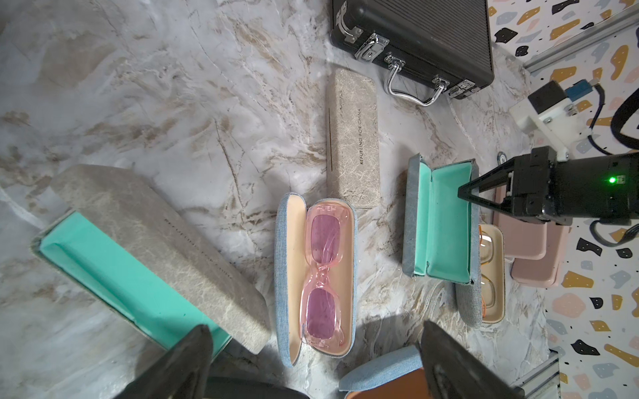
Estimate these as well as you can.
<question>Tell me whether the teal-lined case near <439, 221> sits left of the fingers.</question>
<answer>No.</answer>
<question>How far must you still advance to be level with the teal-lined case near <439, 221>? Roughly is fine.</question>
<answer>About 0.23 metres.</answer>
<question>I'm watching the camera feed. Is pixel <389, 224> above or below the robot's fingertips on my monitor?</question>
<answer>Above.</answer>
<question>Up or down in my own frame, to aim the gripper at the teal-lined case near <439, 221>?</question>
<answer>Down.</answer>
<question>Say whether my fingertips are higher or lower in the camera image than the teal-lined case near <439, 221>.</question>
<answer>Lower.</answer>
